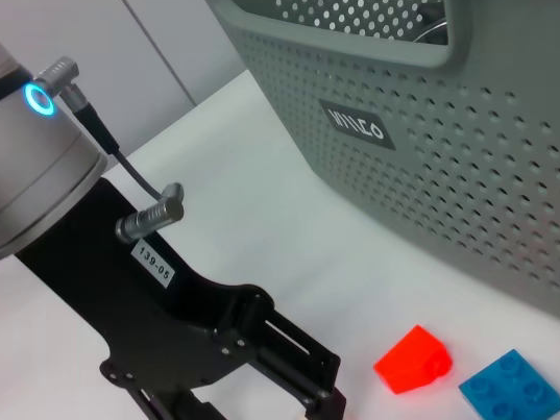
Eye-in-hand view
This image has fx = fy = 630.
How long does the orange-red wedge block at (413, 359) measure from end to end (centimeters)? Answer: Approximately 3.3 centimeters
How far does the orange-red wedge block at (413, 359) sit from the blue block at (508, 394) (centimeters)? Answer: Approximately 4.5 centimeters
